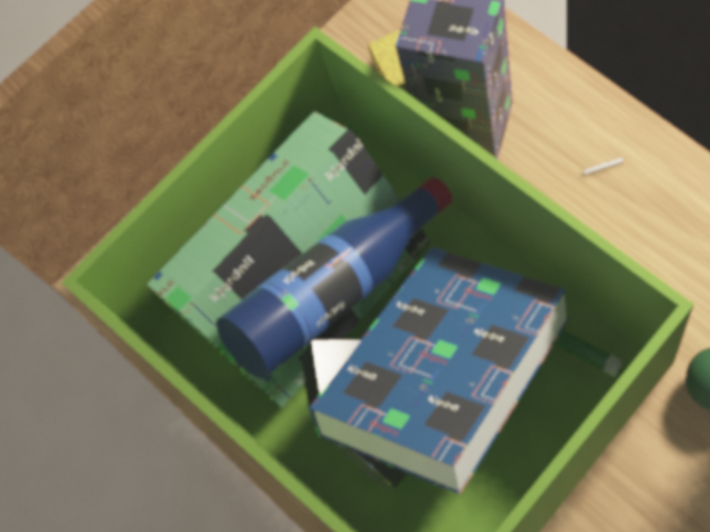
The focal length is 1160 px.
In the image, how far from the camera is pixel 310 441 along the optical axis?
3.437ft

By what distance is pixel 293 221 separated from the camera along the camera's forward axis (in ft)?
3.154

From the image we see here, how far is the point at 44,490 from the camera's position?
1.928 m

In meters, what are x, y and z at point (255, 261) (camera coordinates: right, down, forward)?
(-0.081, -0.004, 0.954)

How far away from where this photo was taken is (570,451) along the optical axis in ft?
2.755

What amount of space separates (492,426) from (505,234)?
232 mm

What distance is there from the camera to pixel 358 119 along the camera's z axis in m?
1.106

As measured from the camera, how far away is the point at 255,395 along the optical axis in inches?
42.17

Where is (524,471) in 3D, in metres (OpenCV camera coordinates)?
(0.147, 0.179, 1.006)

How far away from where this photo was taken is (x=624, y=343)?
1.029 meters

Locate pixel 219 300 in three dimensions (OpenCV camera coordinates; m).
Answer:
(-0.108, 0.028, 0.948)

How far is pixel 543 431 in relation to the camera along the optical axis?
1015mm

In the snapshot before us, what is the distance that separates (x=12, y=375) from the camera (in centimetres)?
200.7
